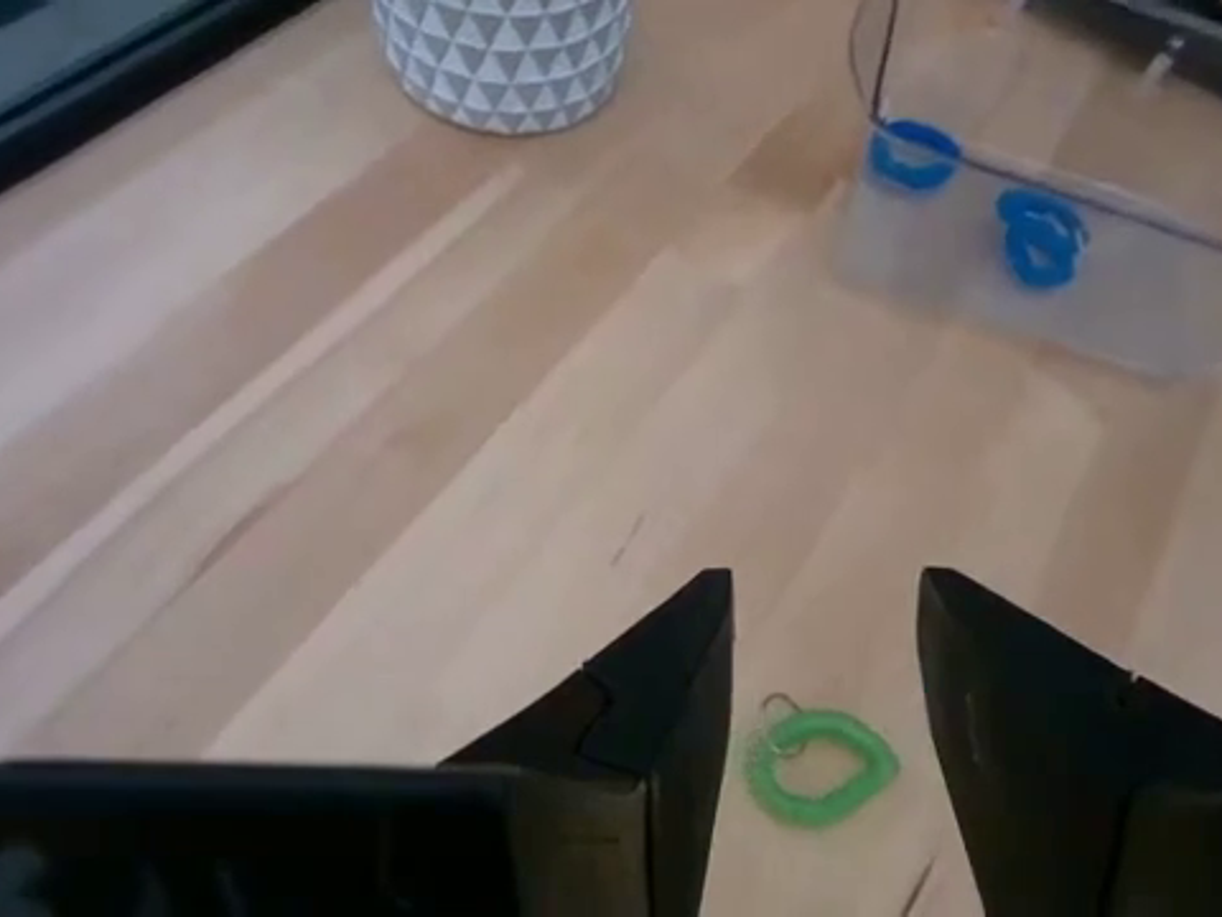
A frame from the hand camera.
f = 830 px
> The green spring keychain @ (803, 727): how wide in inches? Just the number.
2
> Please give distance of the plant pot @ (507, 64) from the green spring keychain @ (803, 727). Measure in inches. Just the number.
13
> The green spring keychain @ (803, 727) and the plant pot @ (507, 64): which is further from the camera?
plant pot
